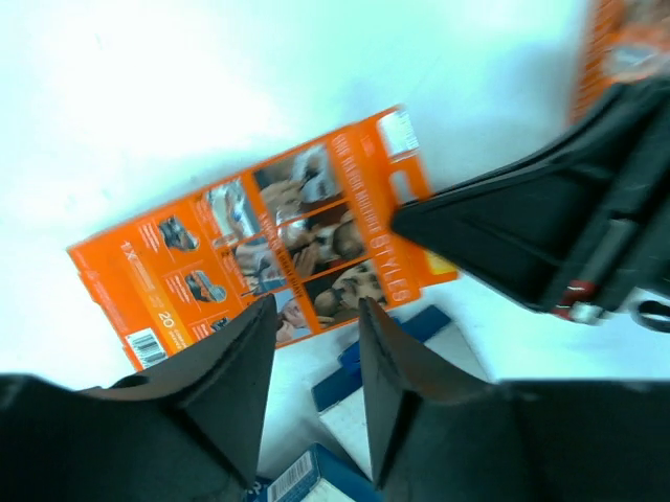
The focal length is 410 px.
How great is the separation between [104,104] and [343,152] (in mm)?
149

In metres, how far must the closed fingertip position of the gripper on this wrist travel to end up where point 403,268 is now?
0.084

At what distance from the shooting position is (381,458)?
91 mm

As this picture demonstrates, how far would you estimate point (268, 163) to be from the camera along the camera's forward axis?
0.212 m

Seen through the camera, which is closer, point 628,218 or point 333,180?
point 628,218

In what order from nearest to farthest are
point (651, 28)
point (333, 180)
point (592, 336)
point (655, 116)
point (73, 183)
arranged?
point (655, 116), point (333, 180), point (73, 183), point (651, 28), point (592, 336)

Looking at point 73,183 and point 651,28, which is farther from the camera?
point 651,28

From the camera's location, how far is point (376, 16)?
0.262 m

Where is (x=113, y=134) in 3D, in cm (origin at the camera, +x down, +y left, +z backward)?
(-7.3, 13.2, -24.5)

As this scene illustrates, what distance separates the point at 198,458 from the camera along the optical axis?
68 mm

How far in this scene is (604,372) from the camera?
364 millimetres

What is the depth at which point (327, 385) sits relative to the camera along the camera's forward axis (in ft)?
0.981

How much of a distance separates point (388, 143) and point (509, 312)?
19.7cm

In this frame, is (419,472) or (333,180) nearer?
(419,472)

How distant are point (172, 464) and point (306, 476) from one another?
0.218m

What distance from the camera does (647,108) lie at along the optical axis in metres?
0.145

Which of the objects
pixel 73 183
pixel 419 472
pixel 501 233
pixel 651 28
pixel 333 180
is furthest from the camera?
pixel 651 28

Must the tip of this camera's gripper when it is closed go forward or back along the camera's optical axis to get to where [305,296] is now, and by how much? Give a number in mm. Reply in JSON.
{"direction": "forward", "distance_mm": 79}

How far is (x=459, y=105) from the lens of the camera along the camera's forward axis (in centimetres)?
28.6

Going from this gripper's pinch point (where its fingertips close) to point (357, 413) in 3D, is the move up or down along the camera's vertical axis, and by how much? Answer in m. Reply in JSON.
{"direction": "down", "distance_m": 0.091}

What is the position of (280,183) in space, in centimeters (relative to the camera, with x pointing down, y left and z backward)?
(-3.8, 2.7, -21.4)

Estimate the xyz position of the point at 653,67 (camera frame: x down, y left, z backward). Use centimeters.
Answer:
(-13.1, -22.3, -28.3)

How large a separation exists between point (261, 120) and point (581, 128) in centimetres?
17.8

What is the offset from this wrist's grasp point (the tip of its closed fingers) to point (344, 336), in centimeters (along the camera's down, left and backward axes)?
(4.2, -1.4, -15.4)

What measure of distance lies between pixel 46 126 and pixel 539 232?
271 mm

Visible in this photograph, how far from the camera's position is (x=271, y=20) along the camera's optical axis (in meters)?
0.250
